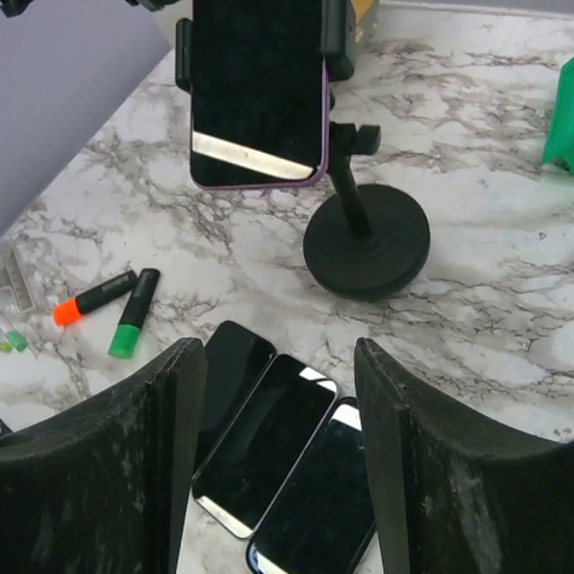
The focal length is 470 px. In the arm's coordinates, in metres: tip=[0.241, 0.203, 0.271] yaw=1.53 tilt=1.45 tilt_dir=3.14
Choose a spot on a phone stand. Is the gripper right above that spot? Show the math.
Phone stand: at (368, 246)
Spot straight below the gripper: (395, 490)
Gap right in the image ≈ 0.007 m (measured in the arm's xy plane; from this camera angle, the point appears left of the landing spot)
Gap up in the image ≈ 0.184 m
Image right, in the arm's axes = (cos(yaw), sin(yaw)) = (cos(1.53), sin(1.53)) = (0.041, 0.999)
Image up, in the arm's axes = (-sin(yaw), cos(yaw)) = (-0.999, 0.041)
Move = gap right · image right + gap up · image up = 0.007 · (0.041, 0.999) + 0.184 · (-0.999, 0.041) = (-0.184, 0.015) m
Target = tip + move = (0.241, 0.203) + (-0.184, 0.015) = (0.057, 0.218) m
Length of the move = √((-0.184)² + 0.015²) = 0.185 m
Lined up (within 0.02 m)? 0.185 ≥ 0.02, so no
